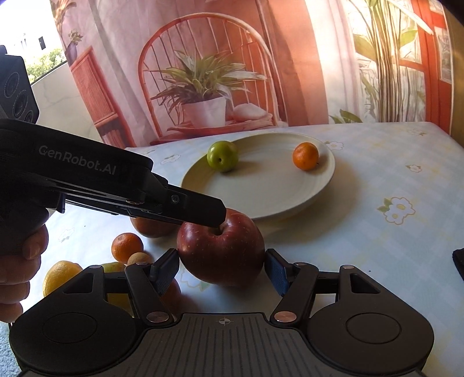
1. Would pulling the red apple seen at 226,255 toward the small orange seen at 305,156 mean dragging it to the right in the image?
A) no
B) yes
B
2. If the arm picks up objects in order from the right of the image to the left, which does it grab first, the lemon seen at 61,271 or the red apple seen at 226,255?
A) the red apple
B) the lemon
A
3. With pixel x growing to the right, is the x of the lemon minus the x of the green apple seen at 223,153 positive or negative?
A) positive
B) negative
B
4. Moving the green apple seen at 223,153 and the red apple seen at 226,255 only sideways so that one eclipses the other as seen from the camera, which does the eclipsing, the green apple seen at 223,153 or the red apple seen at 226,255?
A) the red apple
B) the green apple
A
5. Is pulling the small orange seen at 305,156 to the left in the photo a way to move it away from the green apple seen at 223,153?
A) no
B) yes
A
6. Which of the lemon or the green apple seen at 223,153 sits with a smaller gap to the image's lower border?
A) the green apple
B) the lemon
B
